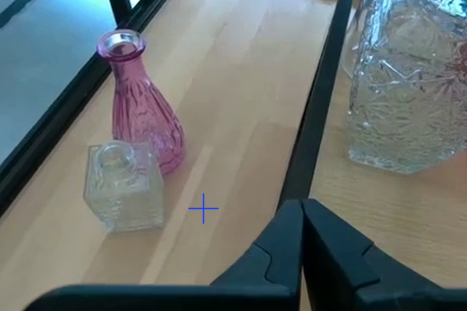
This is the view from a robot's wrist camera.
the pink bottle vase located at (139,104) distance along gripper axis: 7.9in
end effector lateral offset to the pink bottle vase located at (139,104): 4.6in to the left
